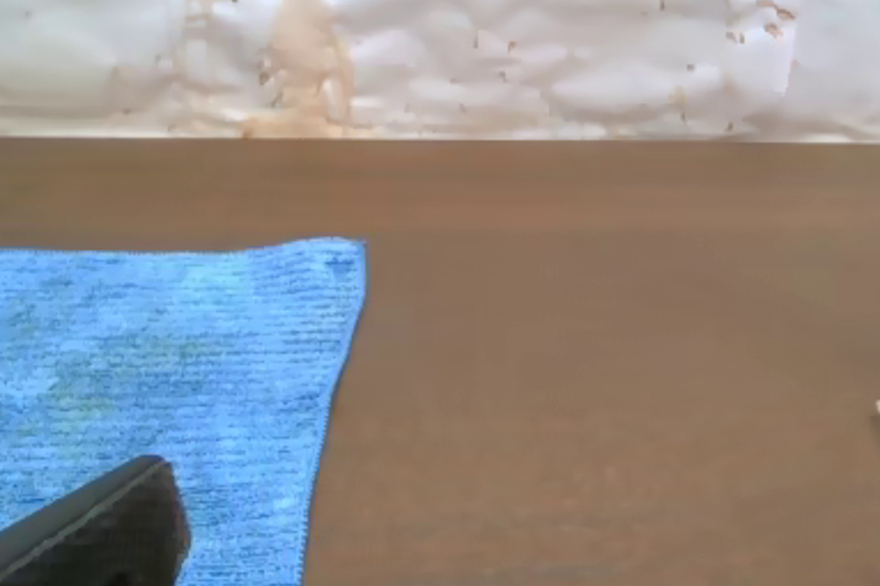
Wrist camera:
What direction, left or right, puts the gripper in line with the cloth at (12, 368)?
left
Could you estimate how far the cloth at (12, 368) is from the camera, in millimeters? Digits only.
354
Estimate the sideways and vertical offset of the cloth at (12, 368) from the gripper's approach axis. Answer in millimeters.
259 left, 145 down
